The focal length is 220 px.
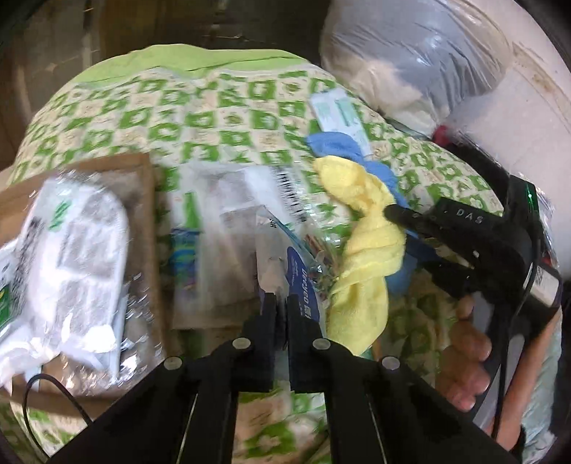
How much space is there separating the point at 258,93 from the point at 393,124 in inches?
8.99

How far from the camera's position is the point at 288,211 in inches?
8.69

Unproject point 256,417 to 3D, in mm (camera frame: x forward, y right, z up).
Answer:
(123, -21, -136)

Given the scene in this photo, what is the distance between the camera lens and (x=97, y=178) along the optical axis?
13.6 cm

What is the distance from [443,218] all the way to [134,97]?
1.229 feet

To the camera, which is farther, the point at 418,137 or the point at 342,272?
the point at 418,137

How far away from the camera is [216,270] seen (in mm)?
168

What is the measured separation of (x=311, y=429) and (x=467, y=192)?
32.5 cm

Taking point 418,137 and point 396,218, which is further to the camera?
point 418,137

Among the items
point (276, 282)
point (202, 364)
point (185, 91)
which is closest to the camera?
point (202, 364)

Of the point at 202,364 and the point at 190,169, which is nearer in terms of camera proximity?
the point at 202,364

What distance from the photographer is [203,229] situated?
0.586 feet

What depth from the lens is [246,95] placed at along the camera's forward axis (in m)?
0.277

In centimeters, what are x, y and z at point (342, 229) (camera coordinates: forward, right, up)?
(24.2, 6.3, 0.3)

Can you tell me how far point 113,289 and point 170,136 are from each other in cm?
18.6

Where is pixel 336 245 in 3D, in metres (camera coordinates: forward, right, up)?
(0.230, 0.053, -0.014)

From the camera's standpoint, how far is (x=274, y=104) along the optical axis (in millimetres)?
289

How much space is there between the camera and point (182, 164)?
21.0 centimetres

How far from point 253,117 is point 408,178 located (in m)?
0.224

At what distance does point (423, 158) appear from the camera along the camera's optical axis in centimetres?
28.6

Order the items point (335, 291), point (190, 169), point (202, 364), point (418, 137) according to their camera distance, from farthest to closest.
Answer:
point (418, 137), point (190, 169), point (335, 291), point (202, 364)

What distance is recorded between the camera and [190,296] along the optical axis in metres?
0.153

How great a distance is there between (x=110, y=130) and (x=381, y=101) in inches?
15.39
